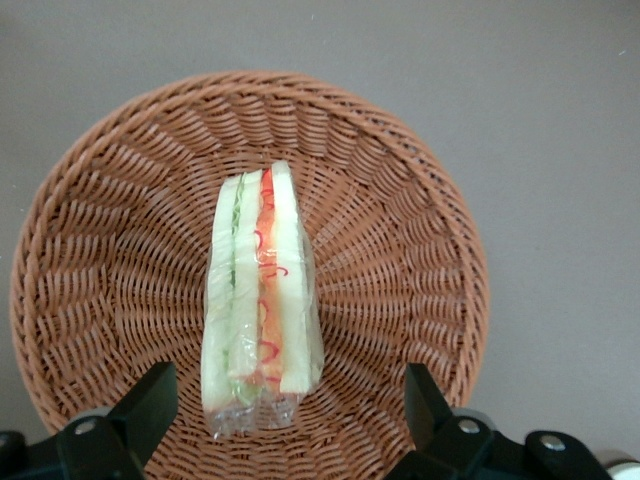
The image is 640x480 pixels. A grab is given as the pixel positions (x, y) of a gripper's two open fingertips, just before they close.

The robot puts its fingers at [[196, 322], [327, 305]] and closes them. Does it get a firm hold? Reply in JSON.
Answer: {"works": true}

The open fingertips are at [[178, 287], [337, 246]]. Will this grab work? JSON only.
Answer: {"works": true}

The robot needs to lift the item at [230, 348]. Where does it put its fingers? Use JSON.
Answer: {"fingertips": [[189, 299], [328, 283]]}

